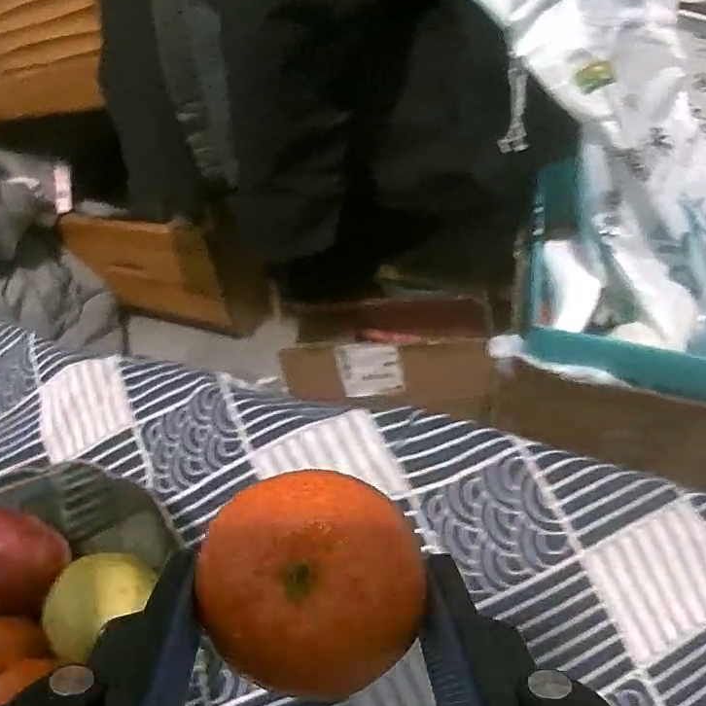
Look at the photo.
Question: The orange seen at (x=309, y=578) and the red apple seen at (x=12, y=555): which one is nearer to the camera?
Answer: The orange sits closer.

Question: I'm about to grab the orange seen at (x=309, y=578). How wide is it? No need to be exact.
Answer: I'd estimate 4 centimeters.

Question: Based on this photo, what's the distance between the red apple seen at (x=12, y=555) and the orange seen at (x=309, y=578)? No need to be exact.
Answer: Close to 28 centimeters.

